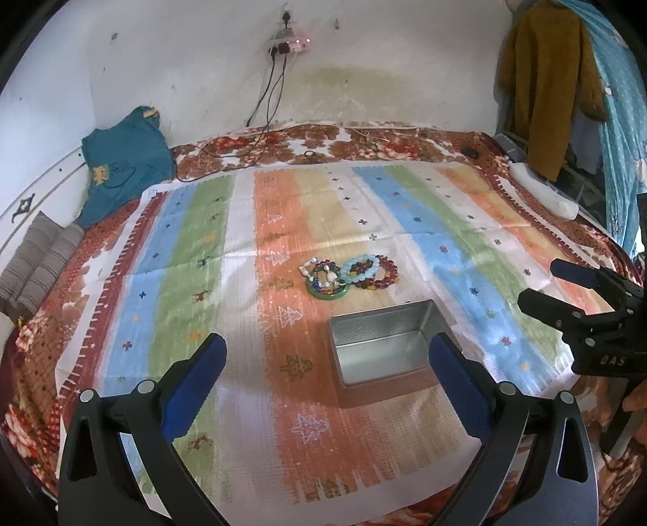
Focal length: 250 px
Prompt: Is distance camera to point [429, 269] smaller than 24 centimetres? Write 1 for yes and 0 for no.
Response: 0

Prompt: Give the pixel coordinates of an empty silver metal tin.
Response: [384, 348]

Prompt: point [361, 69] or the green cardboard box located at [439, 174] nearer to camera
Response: I can't tell, because I don't see any green cardboard box.

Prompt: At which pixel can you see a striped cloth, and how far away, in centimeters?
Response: [194, 251], 45.7 centimetres

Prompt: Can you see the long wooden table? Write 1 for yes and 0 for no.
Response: 0

